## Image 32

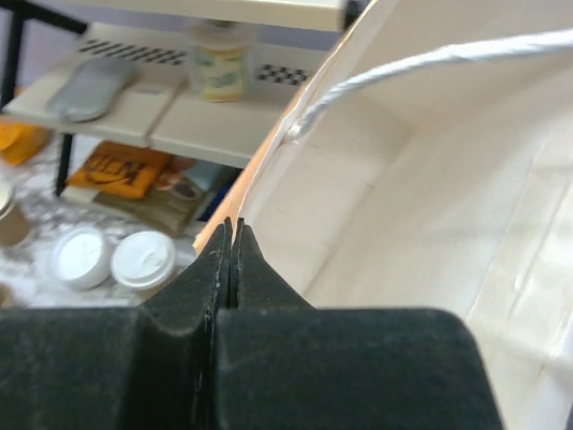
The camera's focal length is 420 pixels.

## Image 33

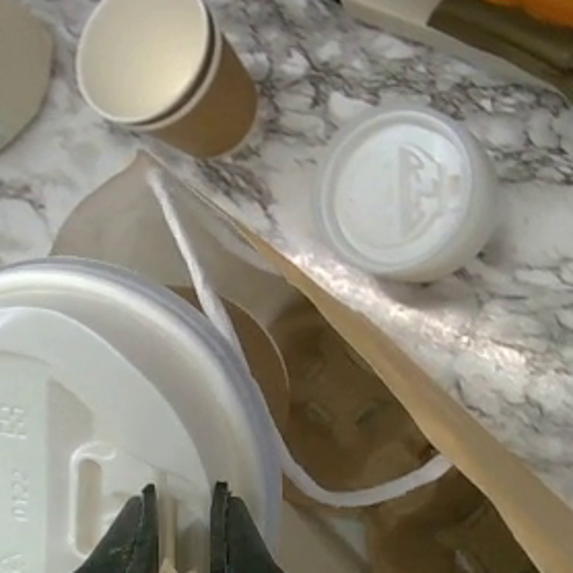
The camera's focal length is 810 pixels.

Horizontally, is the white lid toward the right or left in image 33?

Right.

